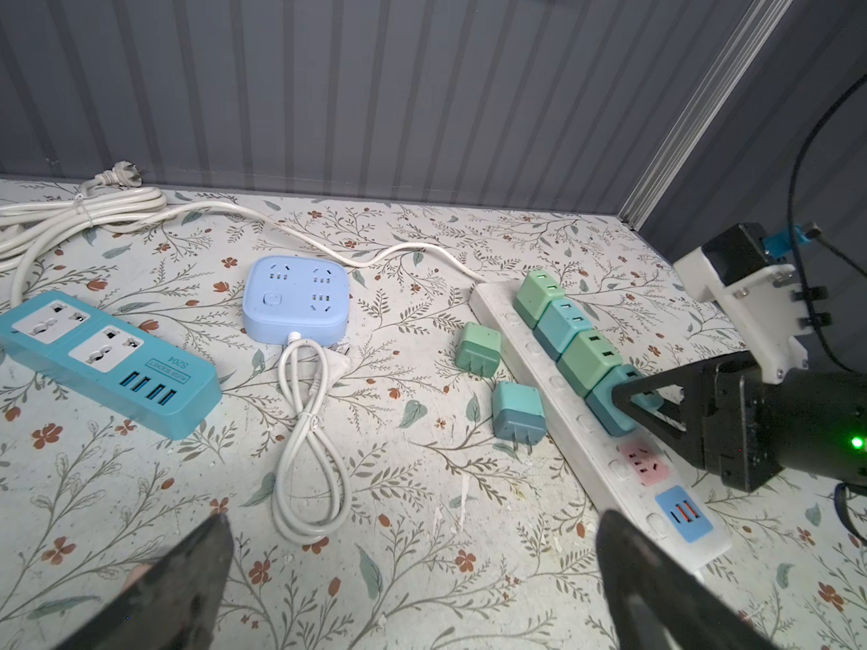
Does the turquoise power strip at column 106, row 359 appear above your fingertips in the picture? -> Yes.
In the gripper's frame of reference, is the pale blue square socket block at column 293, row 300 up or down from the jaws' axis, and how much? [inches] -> It's 2.0 inches down in the gripper's frame.
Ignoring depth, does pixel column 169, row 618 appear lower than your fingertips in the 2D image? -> Yes.
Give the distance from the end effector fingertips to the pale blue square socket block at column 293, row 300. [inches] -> 11.3 inches, roughly.
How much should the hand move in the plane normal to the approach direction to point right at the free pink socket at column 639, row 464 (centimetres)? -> To center the free pink socket at column 639, row 464 on the tool axis, the gripper moves 19.5 centimetres to the right and 15.1 centimetres down.
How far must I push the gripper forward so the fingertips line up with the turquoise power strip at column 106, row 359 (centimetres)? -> Around 16.9 centimetres forward.
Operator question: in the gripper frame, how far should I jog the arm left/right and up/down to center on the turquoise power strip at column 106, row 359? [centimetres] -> You'd move 22.1 centimetres to the left and 5.3 centimetres down.
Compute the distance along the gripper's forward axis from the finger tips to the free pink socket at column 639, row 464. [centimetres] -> Still 16.4 centimetres.
